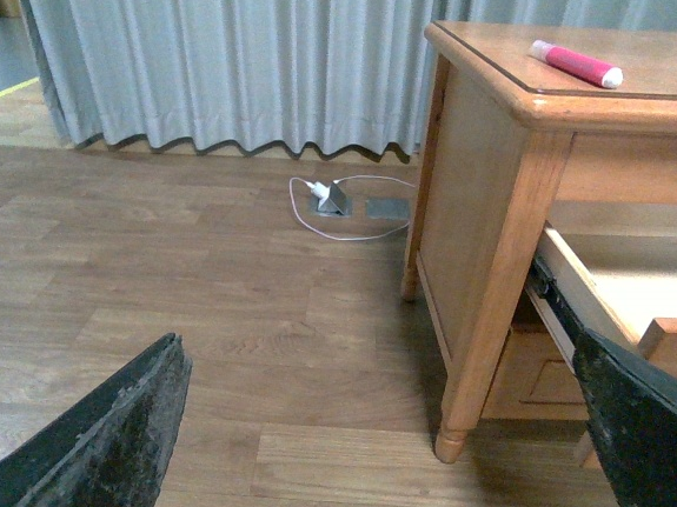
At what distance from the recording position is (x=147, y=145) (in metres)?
1.641

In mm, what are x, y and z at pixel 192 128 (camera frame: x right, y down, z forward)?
(-494, -422, 1580)

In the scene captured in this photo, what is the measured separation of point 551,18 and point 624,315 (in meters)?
1.227

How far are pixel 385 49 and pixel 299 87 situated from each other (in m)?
0.294

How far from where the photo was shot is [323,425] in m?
0.716

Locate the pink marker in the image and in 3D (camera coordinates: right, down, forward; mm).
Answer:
(576,65), at (203, -161, 403)

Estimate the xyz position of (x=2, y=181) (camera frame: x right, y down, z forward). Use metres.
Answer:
(-1.013, -0.217, 1.389)

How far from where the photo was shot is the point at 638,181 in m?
0.404

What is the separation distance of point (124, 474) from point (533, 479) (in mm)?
705

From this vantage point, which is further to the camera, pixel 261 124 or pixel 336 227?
pixel 261 124

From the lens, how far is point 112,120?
1.541 m

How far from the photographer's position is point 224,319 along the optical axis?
915 mm

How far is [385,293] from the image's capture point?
1.005m

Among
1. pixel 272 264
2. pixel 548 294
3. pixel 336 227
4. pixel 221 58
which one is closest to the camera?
pixel 548 294

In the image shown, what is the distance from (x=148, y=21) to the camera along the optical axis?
4.560 feet

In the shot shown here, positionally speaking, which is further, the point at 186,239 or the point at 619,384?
the point at 186,239

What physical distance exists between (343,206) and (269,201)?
0.698 feet

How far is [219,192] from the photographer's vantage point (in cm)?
138.4
